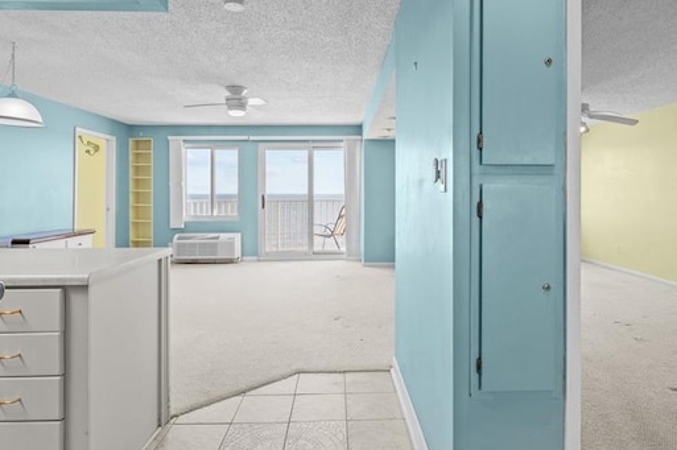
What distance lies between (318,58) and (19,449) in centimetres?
333

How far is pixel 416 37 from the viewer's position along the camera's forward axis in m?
2.04

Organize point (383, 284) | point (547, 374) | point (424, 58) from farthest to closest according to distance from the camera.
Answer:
point (383, 284)
point (424, 58)
point (547, 374)

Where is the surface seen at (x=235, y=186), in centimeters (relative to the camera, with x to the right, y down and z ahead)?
(-181, -68, 768)

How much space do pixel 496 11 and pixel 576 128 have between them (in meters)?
0.46

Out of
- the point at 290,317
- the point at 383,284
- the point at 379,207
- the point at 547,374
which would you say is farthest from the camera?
the point at 379,207

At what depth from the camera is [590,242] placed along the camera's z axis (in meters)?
7.04

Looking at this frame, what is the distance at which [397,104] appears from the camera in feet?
8.79

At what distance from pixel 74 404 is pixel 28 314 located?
1.16ft

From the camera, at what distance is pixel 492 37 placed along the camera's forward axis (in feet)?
4.36

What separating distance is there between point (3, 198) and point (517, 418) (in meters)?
5.71

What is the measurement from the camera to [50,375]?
5.15 feet

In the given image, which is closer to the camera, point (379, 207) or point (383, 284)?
point (383, 284)

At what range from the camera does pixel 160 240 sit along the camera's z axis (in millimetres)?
7690

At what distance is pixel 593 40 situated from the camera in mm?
3214

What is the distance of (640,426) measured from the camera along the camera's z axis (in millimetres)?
2161

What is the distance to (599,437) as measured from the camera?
81.8 inches

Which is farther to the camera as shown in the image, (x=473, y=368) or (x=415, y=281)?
(x=415, y=281)

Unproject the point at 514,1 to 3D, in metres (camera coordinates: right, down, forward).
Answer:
(0.56, -0.71, 1.33)

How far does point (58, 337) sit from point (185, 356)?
171 centimetres

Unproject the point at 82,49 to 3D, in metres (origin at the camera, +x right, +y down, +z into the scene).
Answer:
(-2.19, -1.51, 3.72)

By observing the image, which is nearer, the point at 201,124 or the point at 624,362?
the point at 624,362

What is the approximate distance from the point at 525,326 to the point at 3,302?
5.82ft
